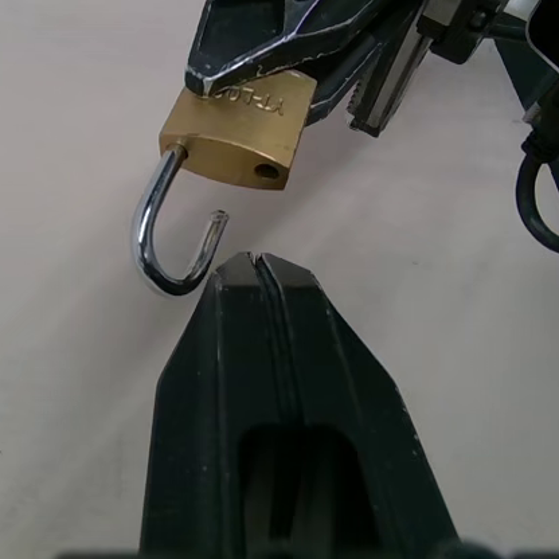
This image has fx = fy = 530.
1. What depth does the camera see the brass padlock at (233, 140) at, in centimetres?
9.3
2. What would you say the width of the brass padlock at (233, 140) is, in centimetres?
2.3
